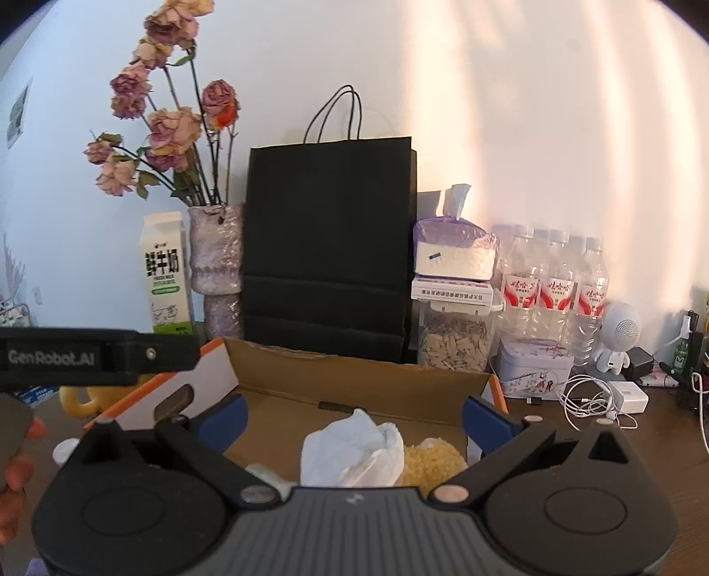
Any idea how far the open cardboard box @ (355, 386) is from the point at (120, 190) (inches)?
18.8 in
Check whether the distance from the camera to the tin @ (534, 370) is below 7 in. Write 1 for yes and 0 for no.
0
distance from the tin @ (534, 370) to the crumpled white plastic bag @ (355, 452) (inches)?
11.8 in
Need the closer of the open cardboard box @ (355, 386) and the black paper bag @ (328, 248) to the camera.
The open cardboard box
